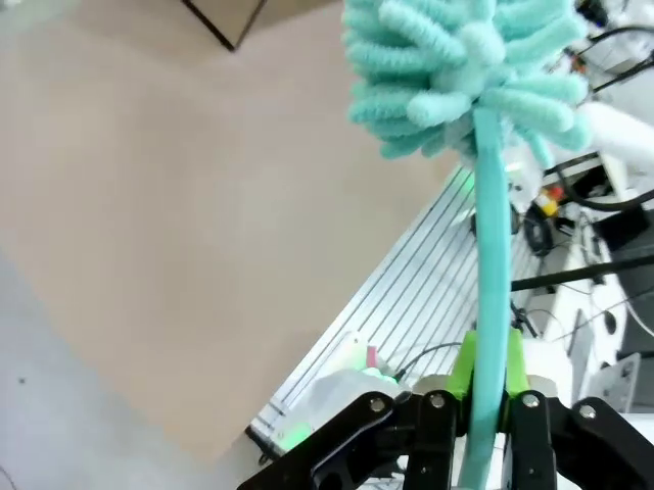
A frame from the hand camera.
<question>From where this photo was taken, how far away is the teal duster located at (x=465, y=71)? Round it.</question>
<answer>The picture puts the teal duster located at (x=465, y=71) at a depth of 11 cm.</answer>
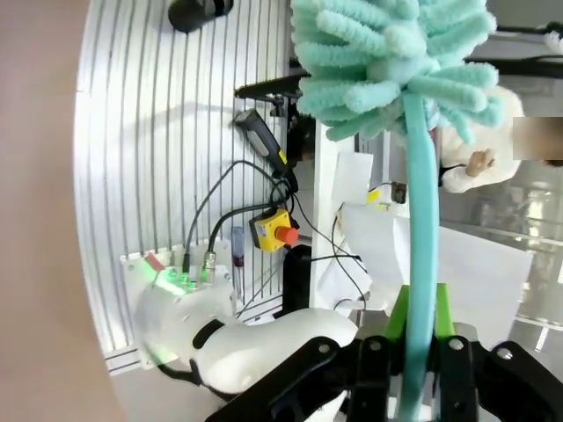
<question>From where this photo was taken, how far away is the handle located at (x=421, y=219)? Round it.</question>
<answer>The picture puts the handle located at (x=421, y=219) at a depth of 10 cm.</answer>
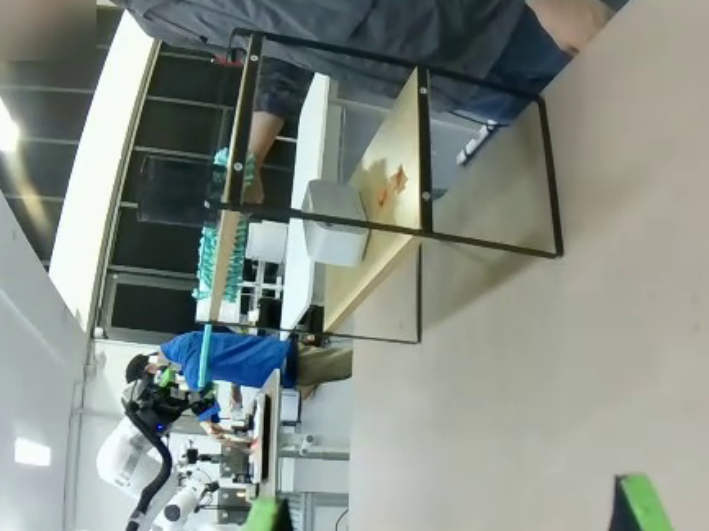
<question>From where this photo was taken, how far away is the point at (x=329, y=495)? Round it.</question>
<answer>The picture puts the point at (x=329, y=495) at a depth of 232 cm.</answer>
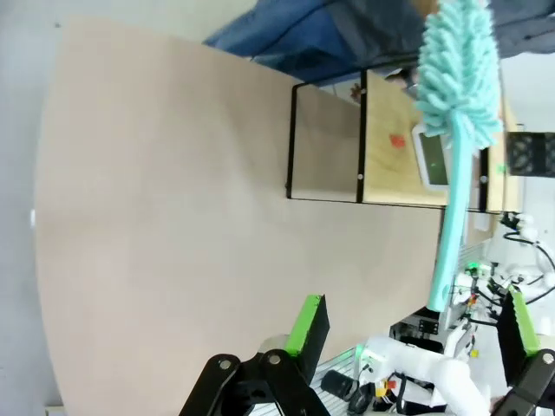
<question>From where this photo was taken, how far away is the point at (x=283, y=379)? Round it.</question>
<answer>The picture puts the point at (x=283, y=379) at a depth of 9 cm.</answer>
